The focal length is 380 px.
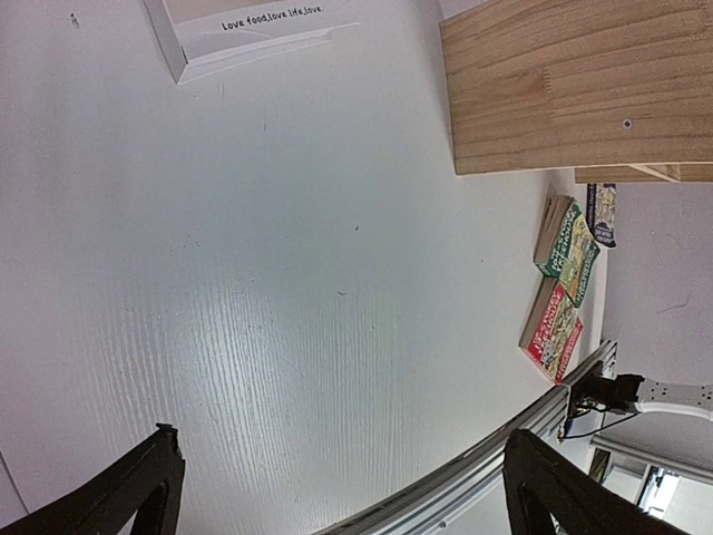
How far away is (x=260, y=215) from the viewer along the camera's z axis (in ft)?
0.98

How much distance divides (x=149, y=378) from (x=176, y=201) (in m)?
0.14

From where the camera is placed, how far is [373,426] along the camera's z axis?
0.39 meters

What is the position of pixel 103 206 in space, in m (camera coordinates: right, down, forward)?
(-0.172, -0.039, 0.229)

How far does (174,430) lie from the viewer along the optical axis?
266mm

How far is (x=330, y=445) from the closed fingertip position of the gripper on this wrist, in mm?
295

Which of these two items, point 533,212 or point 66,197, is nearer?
point 66,197

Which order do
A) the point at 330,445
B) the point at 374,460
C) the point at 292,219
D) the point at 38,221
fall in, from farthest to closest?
the point at 374,460 > the point at 330,445 > the point at 292,219 > the point at 38,221

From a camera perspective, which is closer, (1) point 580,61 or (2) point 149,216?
(2) point 149,216

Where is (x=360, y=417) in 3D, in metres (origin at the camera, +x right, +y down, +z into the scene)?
(0.015, 0.163, 0.374)

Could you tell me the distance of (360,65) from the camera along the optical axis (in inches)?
13.42

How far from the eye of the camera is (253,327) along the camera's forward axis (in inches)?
11.89

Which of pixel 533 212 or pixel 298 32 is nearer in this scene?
pixel 298 32

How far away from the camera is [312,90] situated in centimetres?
31.5

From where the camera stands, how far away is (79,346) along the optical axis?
8.80 inches

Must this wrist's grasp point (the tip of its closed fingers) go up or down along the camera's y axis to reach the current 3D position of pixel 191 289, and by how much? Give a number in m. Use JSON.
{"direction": "up", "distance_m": 0.032}

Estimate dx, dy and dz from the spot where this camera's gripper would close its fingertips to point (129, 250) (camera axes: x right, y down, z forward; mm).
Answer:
(-155, -61, 150)

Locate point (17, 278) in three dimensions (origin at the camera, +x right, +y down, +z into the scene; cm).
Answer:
(-22.9, 1.2, 19.5)

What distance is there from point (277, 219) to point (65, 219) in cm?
16.9

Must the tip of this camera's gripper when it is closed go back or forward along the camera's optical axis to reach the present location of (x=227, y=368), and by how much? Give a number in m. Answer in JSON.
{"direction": "forward", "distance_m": 0.199}

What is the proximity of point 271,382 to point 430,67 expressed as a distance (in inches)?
14.88

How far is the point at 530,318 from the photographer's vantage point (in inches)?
21.92

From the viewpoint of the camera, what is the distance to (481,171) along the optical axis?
0.40m

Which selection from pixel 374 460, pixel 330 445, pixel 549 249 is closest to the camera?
pixel 330 445

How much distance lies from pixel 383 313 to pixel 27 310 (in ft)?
1.04

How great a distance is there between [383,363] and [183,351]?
0.672 feet

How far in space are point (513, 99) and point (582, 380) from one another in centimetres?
67.2
